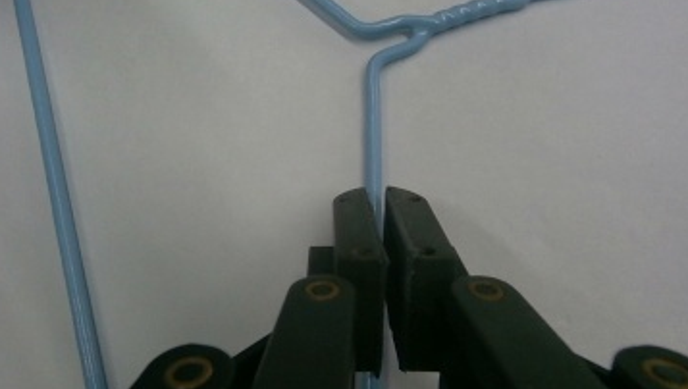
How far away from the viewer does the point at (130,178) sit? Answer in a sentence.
It's about 4.8 inches away.

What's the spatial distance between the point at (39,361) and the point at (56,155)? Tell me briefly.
2.3 inches or so.

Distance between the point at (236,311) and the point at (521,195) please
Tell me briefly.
Around 3.3 inches, point to point.

